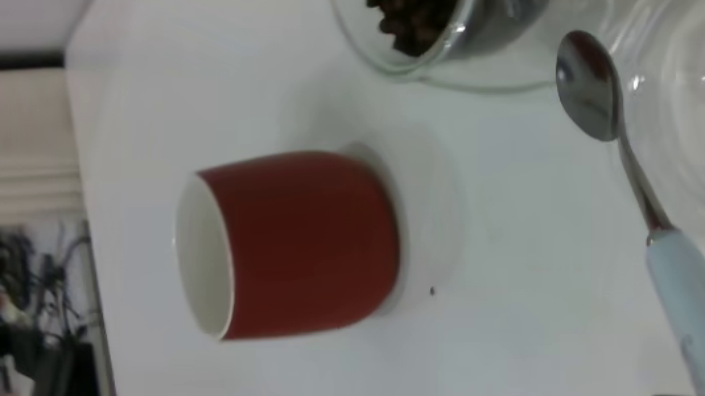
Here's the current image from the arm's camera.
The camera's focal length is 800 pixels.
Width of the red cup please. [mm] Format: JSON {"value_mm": 112}
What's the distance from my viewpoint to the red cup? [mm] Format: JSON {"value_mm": 356}
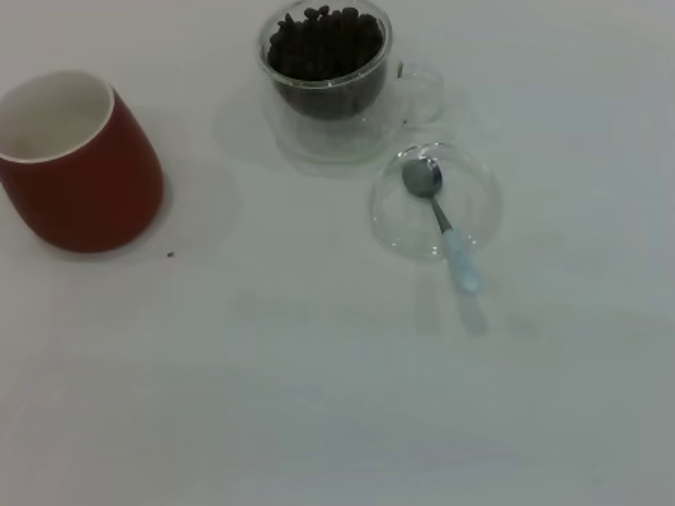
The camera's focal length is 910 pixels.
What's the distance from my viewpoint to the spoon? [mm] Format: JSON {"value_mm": 599}
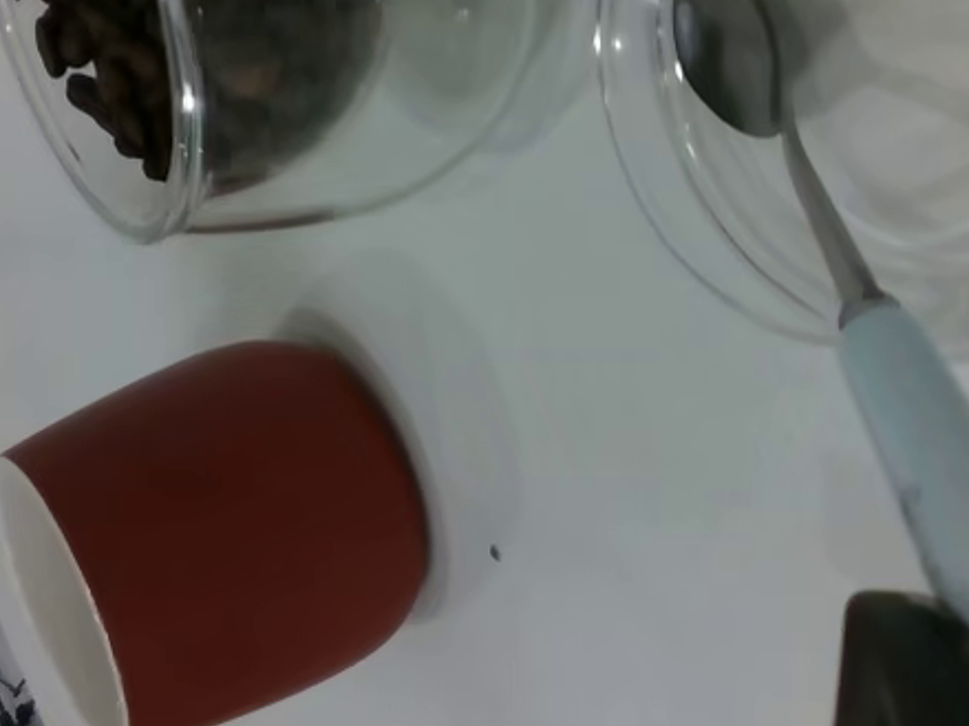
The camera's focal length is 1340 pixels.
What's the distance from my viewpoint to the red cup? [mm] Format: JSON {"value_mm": 314}
